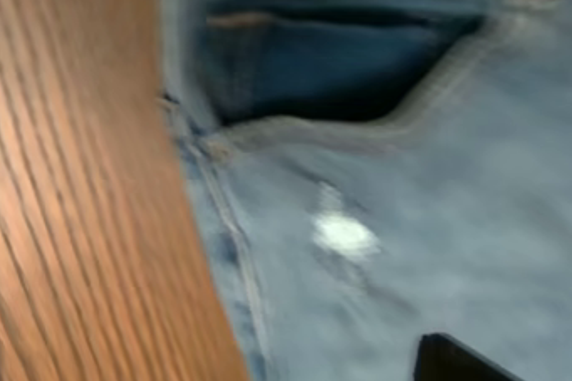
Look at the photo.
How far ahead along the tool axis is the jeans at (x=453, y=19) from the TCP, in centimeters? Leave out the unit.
10.0
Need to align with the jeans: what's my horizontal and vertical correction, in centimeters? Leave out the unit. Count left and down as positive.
[-7.7, -3.7]
